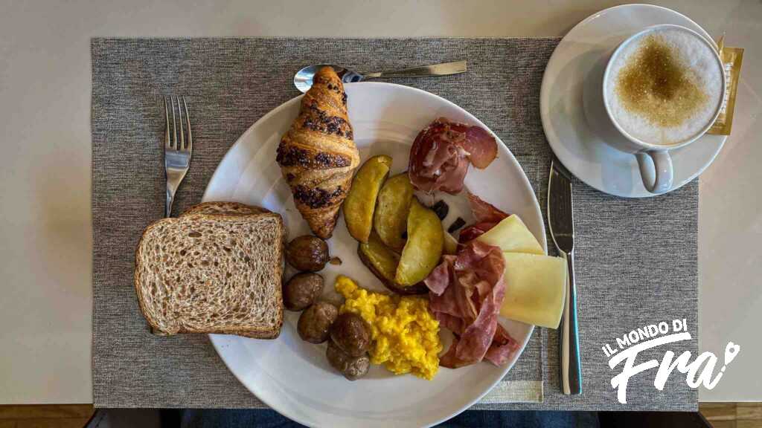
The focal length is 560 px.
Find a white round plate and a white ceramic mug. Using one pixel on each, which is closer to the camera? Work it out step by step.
White round plate: pixel (307, 362), depth ≈ 44.4 cm
White ceramic mug: pixel (639, 148), depth ≈ 39.5 cm
Comparison: 39.5 < 44.4
Answer: white ceramic mug
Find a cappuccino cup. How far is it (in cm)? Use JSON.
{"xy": [661, 96], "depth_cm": 38.7}
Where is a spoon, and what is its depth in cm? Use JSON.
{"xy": [354, 75], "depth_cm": 44.0}
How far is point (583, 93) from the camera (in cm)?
42.6
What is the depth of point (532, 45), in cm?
44.7
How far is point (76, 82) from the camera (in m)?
0.453
